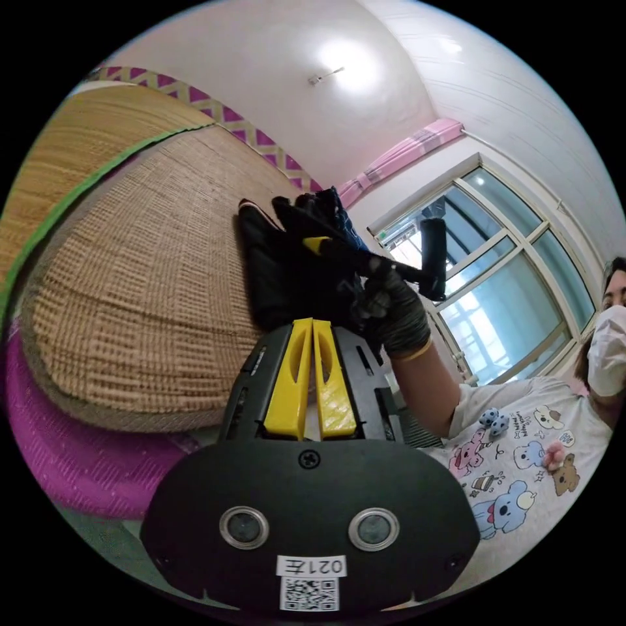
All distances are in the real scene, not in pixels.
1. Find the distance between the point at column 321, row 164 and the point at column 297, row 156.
roughly 323 mm
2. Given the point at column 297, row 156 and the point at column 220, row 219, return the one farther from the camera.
That's the point at column 297, row 156.
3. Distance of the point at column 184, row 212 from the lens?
The point at column 184, row 212 sits about 215 mm away.
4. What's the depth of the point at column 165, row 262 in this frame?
The camera is 158 mm from the point at column 165, row 262.
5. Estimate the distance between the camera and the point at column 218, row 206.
Somewhere near 300 mm.
